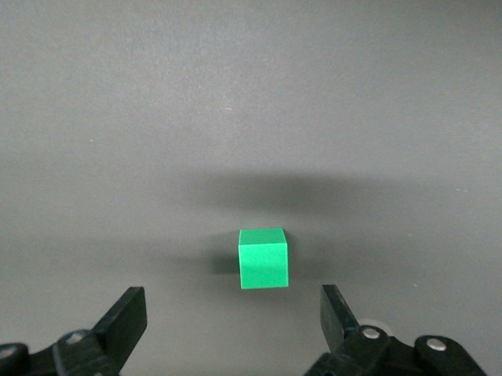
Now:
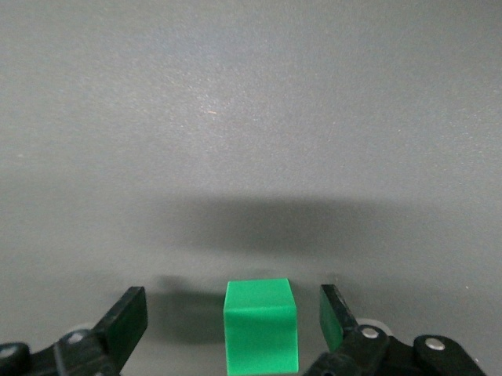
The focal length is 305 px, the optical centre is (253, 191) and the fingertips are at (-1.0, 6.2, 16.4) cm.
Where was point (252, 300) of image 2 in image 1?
[257, 239]
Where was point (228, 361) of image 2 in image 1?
[242, 278]
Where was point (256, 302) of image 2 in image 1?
[260, 240]
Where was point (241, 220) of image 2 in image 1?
[249, 187]
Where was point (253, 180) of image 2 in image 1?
[258, 158]
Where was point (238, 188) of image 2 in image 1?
[246, 163]
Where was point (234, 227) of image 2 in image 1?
[244, 192]
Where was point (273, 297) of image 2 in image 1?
[272, 238]
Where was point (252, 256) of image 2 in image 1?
[257, 212]
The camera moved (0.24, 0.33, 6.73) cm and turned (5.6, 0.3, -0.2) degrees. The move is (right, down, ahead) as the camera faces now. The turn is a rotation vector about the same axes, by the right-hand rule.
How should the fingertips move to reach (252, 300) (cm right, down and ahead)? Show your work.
Match in image 1: (257, 239)
Lens distortion: small
Corrected for the turn = (257, 239) rotated by (-5.6, -0.3, 0.2) degrees = (255, 270)
Parallax in y = 270 - 300 = -30 px
Pixels from centre = 270 - 191 = 79 px
Depth = (focal length × move down - pixels from centre × move ahead) / parallax = (305 × 0.33 - 79 × 6.73) / (-30) = (100.65 - 531.67) / (-30) = -431.02 / (-30) = 14.4 cm
Right of the camera = (x - centre x) × depth / focal length = (252 - 253) × 14.4 / 305 = 0.0 cm
Down from the camera = (y - centre y) × depth / focal length = (300 - 191) × 14.4 / 305 = 5.1 cm
From the fingertips = (right, down, depth) - fingertips = (0.0, 5.1, 14.4) - (-1.0, 6.2, 16.4) = (1.0, -1.1, -2.0) cm
Is that point where the fingertips would close? maybe
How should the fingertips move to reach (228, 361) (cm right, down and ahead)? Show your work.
Match in image 1: (242, 278)
Lens distortion: small
Corrected for the turn = (242, 278) rotated by (-5.6, -0.3, 0.2) degrees = (240, 311)
Parallax in y = 311 - 361 = -50 px
Pixels from centre = 311 - 191 = 120 px
Depth = (focal length × move down - pixels from centre × move ahead) / parallax = (305 × 0.33 - 120 × 6.73) / (-50) = (100.65 - 807.6) / (-50) = -706.95 / (-50) = 14.1 cm
Right of the camera = (x - centre x) × depth / focal length = (228 - 253) × 14.1 / 305 = -1.2 cm
Down from the camera = (y - centre y) × depth / focal length = (361 - 191) × 14.1 / 305 = 7.9 cm
From the fingertips = (right, down, depth) - fingertips = (-1.2, 7.9, 14.1) - (-1.0, 6.2, 16.4) = (-0.2, 1.7, -2.3) cm
Is that point where the fingertips would close? maybe
